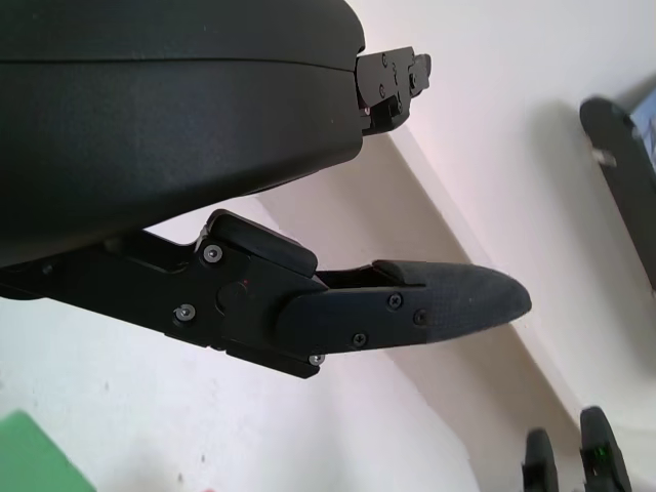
From this vantage point, how far off is the point at 87,107? In centimetres, please.
Answer: 4.8 cm
From this vantage point, how far off is the point at 178,352? In centimetres, please.
Answer: 27.2 cm
From this vantage point, how far off is the point at 30,402? In centimetres, please.
Answer: 18.7 cm
